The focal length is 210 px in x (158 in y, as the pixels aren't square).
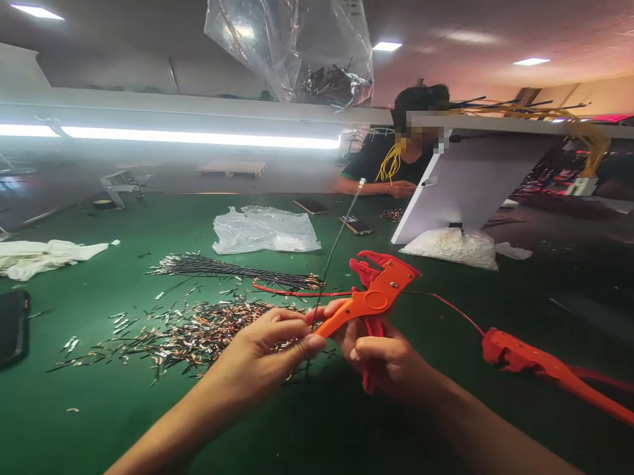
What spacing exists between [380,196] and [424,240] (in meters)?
0.50

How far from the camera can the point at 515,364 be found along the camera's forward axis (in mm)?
282

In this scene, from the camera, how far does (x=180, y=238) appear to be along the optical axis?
0.52 metres

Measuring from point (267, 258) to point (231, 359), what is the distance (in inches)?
12.86

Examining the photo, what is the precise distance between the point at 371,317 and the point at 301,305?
16.7 centimetres

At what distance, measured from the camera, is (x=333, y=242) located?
0.56 meters

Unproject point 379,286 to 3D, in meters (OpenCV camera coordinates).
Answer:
(0.066, 0.069, 0.225)

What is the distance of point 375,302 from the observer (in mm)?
220

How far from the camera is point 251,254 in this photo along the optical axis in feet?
1.59

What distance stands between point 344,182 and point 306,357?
0.93m

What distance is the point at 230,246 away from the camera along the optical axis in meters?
0.47

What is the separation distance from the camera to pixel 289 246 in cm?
48.9

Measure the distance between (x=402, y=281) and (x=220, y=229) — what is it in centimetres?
44.0

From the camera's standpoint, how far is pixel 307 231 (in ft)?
1.92

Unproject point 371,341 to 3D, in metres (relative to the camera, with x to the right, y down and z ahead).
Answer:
(0.051, 0.129, 0.199)

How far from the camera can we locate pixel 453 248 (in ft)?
1.55

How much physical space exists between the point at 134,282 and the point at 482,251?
2.315 feet

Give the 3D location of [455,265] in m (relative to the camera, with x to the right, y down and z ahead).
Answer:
(0.330, 0.090, 0.517)
